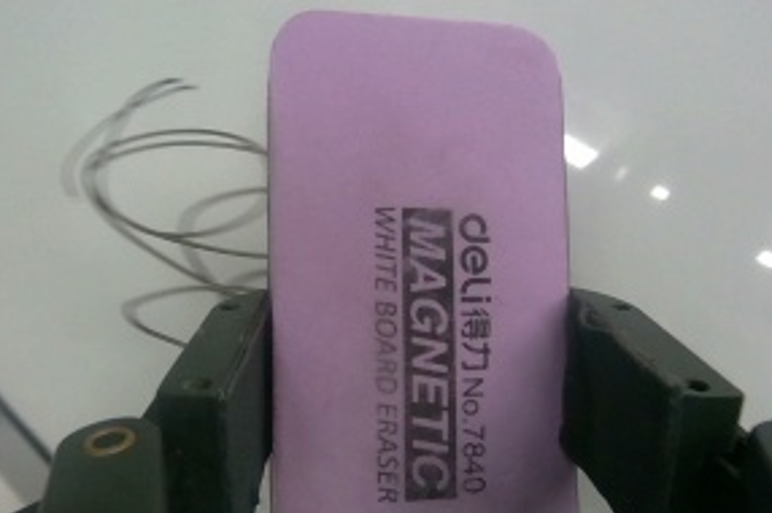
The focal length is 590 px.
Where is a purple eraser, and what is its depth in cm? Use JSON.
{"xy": [425, 481], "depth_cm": 8.6}
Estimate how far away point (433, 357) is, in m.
0.088
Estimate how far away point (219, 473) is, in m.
0.067
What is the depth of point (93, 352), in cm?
15.4
